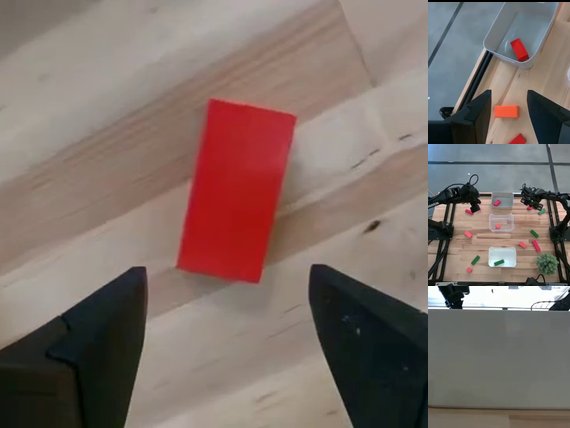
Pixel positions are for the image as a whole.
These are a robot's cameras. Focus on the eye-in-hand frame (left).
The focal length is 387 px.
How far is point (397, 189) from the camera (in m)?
0.15
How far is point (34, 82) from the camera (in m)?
0.15
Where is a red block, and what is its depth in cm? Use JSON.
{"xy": [238, 189], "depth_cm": 13.5}
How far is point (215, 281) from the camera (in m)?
0.16
